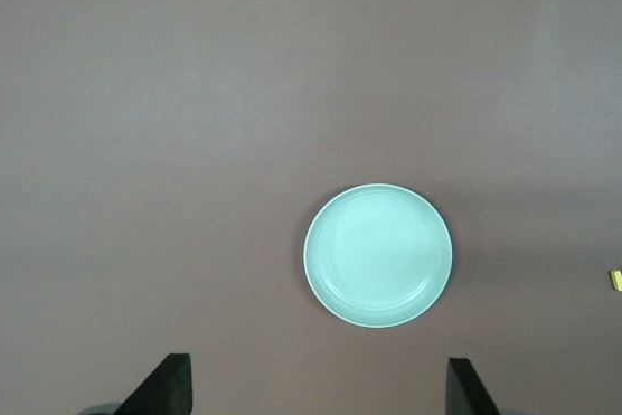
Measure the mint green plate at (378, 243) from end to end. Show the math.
Real size ≈ 20.0 cm
Opposite edges: (303, 255), (451, 255)
Size in pixels = 451 - 303 = 148 px
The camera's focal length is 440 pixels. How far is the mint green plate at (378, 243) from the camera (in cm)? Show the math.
Distance from the camera = focal length × real size / size in pixels = 440 × 20.0 / 148 = 59.5 cm
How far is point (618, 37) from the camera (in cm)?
56.7
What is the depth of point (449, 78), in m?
0.574
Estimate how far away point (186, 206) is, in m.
0.597
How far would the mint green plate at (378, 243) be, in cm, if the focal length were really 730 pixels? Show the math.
Distance from the camera = focal length × real size / size in pixels = 730 × 20.0 / 148 = 98.6 cm
